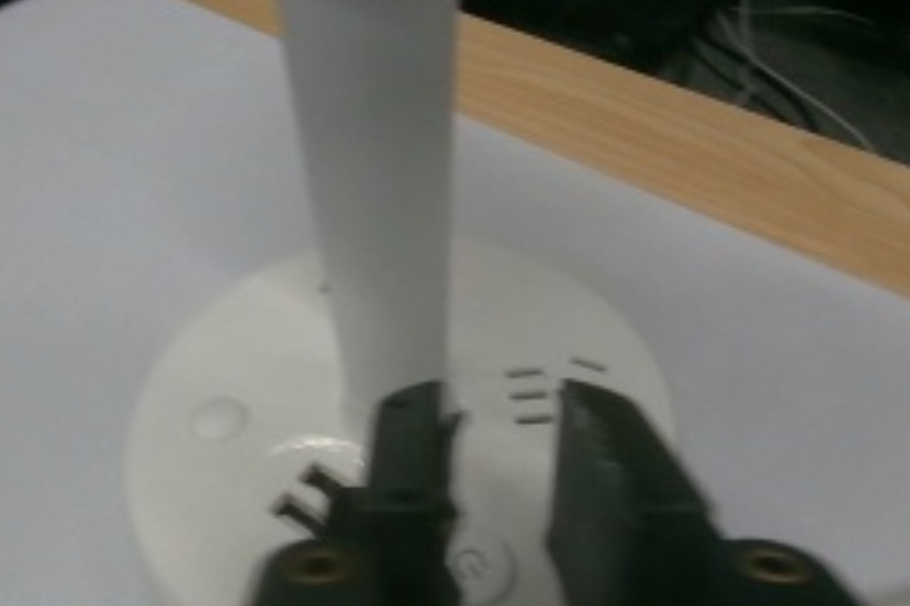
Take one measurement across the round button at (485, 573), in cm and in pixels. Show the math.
True span ~ 1.2 cm
Edges: (471, 537), (496, 599)
Span in pixels = sqrt((496 - 471)**2 + (599 - 537)**2) = 67 px
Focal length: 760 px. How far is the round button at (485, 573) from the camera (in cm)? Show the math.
Depth = focal length * true span / span in pixels = 760 * 1.2 / 67 = 13.6 cm
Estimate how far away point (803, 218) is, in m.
0.271
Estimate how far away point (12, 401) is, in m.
0.203
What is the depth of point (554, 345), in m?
0.170
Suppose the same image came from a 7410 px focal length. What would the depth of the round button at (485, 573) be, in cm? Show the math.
Depth = focal length * true span / span in pixels = 7410 * 1.2 / 67 = 132.7 cm
